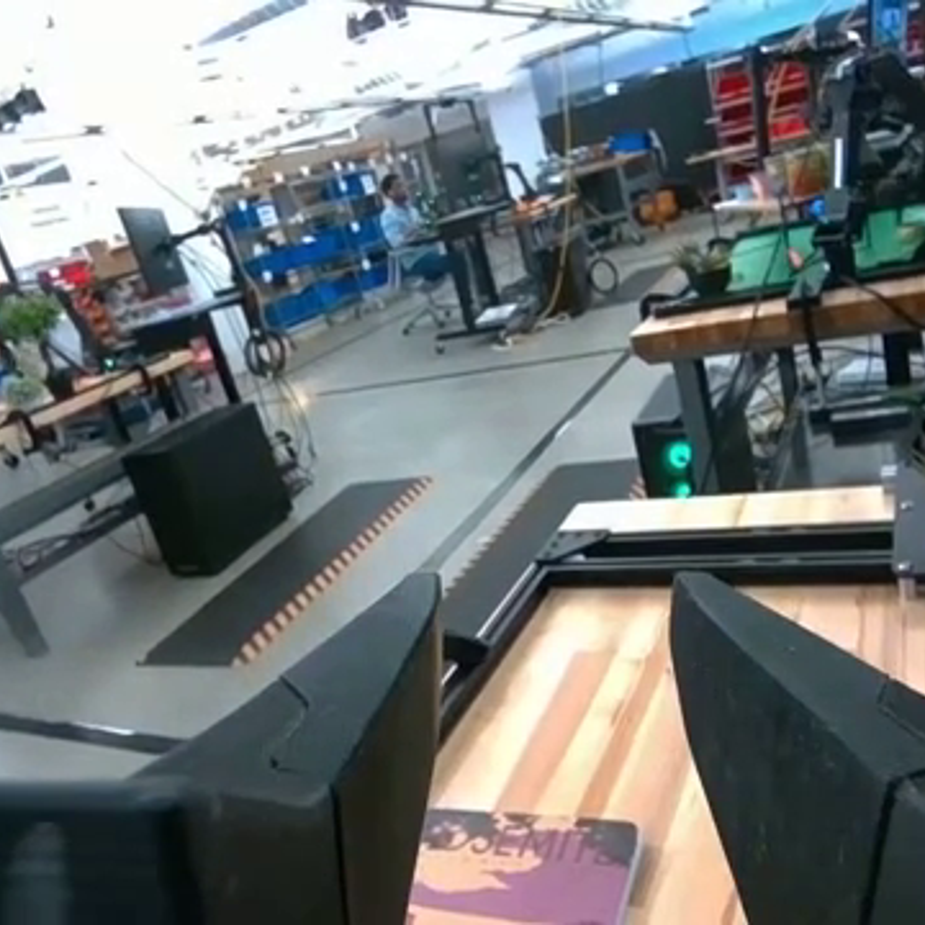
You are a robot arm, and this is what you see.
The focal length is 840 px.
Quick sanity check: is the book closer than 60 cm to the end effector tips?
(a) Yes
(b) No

a

